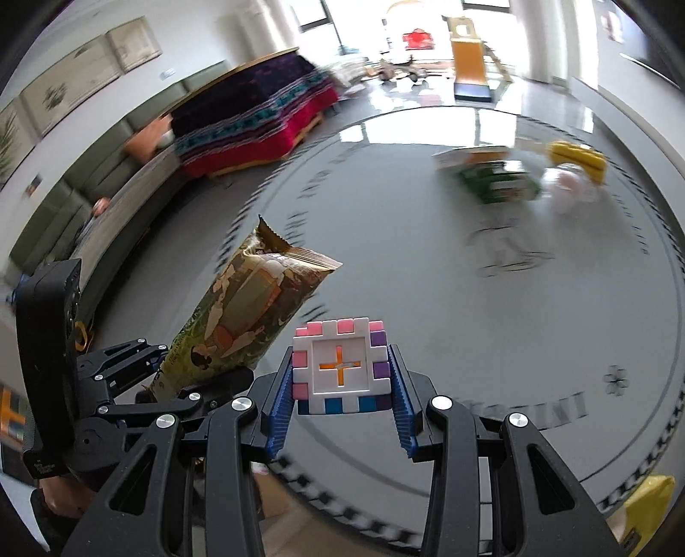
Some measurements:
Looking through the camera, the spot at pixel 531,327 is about nineteen centimetres away.
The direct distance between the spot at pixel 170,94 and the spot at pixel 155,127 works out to sixty-two centimetres.
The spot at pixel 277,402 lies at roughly eight centimetres from the camera.
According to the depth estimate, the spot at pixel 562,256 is twenty-two centimetres from the camera.
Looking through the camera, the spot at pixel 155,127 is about one hundred forty-six centimetres away.
